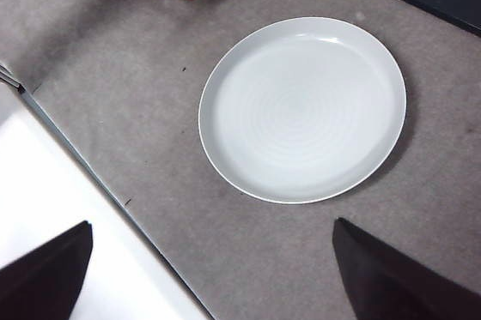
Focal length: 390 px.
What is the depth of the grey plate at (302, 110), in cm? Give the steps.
Physical size ≈ 18.6 cm
Edges: (203, 150), (400, 71)
Size in the image = √((400 − 203)² + (150 − 71)²) = 212 px
Depth = focal length × physical size ÷ size in the image = 390 × 18.6 ÷ 212 = 34.2 cm
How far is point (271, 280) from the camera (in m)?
0.325
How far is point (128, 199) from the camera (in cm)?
40.3
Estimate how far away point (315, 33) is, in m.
0.380
